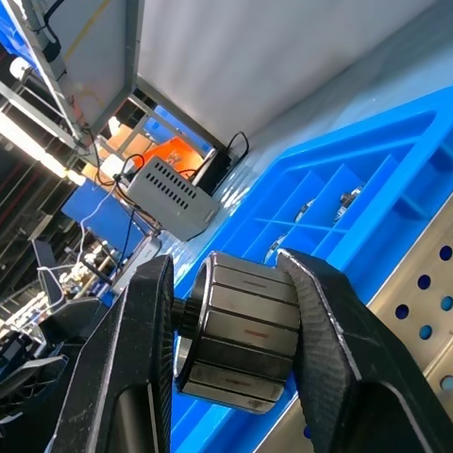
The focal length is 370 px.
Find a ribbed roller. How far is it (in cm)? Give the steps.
Pixel: (235, 362)
Edges: (216, 402), (255, 263)
Size in pixels = sqrt((255 - 216)^2 + (402 - 263)^2) = 144 px
Real size ≈ 3.5 cm
Distance from the camera = focal length * real size / size in pixels = 370 * 3.5 / 144 = 9.0 cm
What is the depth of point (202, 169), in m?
1.062
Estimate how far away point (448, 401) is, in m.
0.136
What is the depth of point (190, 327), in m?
0.090
